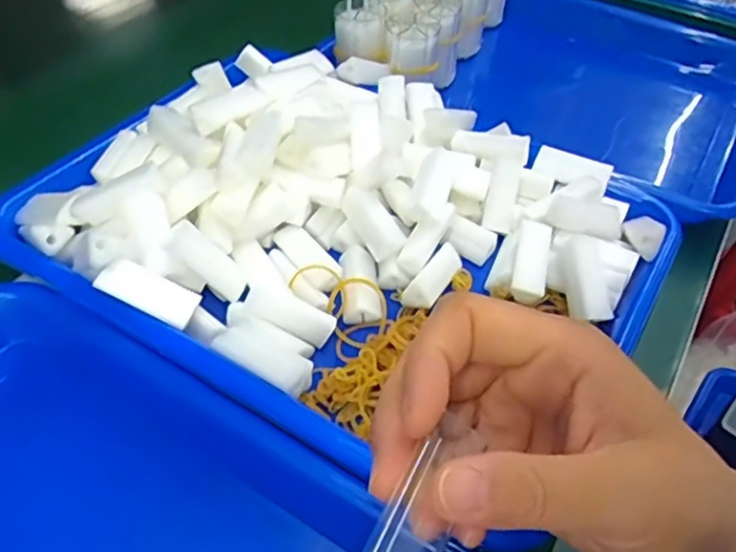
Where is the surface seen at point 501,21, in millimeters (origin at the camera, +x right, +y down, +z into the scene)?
(123, -233, 592)

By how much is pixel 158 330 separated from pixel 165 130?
129mm

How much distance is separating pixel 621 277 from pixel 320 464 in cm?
18.8

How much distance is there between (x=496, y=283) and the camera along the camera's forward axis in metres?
0.351

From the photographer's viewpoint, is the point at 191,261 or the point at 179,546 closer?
the point at 179,546

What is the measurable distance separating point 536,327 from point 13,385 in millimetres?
259

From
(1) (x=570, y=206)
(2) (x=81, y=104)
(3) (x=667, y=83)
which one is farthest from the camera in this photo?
(2) (x=81, y=104)

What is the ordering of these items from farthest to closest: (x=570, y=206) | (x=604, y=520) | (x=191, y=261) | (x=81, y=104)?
(x=81, y=104), (x=570, y=206), (x=191, y=261), (x=604, y=520)

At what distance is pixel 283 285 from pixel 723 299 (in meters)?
1.088

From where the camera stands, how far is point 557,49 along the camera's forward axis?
1.968 ft

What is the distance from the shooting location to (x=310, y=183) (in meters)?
0.367

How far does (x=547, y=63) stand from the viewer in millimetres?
602

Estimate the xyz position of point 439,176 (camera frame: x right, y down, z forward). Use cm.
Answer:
(4.1, -5.8, 37.3)

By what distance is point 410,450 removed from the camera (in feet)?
0.597

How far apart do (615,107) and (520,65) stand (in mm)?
96

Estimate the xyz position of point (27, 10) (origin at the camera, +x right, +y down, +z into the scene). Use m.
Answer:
(-0.687, -0.536, 1.333)

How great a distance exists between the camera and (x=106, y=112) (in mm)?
1637

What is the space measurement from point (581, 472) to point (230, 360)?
6.71 inches

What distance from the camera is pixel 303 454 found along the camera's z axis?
0.270 m

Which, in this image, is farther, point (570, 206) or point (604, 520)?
point (570, 206)

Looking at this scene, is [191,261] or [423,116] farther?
[423,116]

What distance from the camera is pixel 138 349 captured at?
0.997 ft

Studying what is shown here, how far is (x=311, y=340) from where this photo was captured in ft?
1.078
